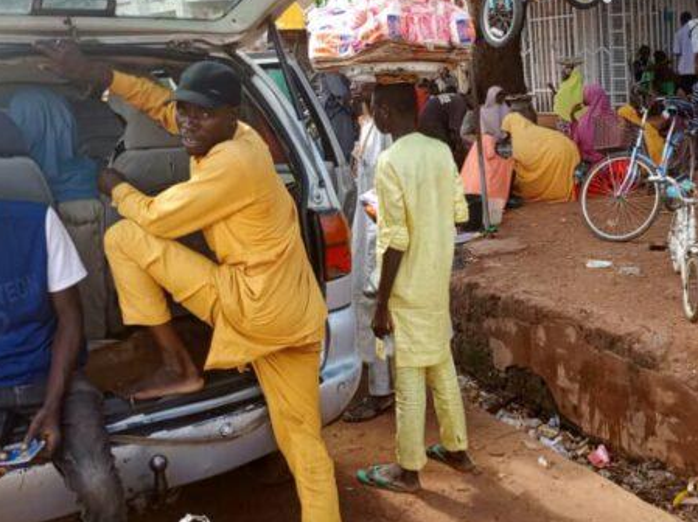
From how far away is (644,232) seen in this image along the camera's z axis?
271 inches

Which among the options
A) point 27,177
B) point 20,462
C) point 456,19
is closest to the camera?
point 20,462

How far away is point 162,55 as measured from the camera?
11.2ft

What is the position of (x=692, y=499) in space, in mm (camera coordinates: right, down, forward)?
(1482, 1031, 3729)

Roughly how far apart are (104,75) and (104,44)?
0.57ft

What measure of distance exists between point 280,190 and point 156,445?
853 millimetres

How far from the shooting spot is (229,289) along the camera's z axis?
9.01ft

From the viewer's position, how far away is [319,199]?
3233 mm

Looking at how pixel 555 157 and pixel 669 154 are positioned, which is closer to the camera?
pixel 669 154

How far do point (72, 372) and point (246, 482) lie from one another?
1236 mm

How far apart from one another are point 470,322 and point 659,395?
1.60 metres

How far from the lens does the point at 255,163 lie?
2.69m

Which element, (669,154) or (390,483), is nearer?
(390,483)

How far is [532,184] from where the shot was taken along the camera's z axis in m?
8.53

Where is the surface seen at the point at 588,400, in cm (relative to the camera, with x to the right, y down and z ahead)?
(125, 73, 454)

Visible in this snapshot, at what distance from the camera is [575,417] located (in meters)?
4.64

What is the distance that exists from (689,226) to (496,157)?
328 centimetres

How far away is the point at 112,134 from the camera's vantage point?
4.24m

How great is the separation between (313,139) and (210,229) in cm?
97

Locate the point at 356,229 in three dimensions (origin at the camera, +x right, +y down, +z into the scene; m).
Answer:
(0.04, -0.15, 4.15)

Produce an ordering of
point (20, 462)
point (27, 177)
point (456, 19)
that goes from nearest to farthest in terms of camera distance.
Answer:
point (20, 462), point (27, 177), point (456, 19)

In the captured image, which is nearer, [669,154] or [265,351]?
[265,351]

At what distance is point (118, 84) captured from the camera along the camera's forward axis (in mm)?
3275
